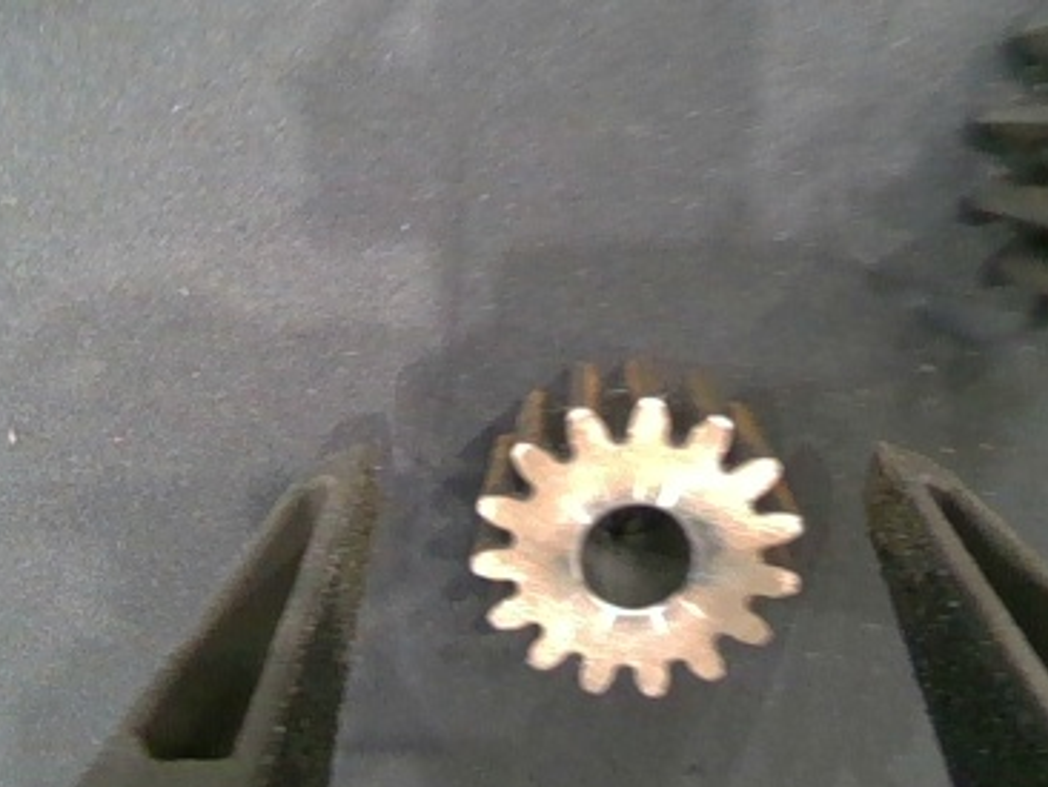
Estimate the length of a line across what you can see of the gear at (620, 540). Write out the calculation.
Physical size: about 3.9 cm
Endpoints: (483, 496), (785, 594)
Size in pixels = sqrt((785 - 483)^2 + (594 - 496)^2) = 318 px
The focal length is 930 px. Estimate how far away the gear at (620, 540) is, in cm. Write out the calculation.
Depth = focal length * physical size / size in pixels = 930 * 3.9 / 318 = 11.4 cm
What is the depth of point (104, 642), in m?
0.156
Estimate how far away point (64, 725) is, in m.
0.163
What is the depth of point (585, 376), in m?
0.130
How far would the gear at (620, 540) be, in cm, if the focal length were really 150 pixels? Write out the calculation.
Depth = focal length * physical size / size in pixels = 150 * 3.9 / 318 = 1.8 cm
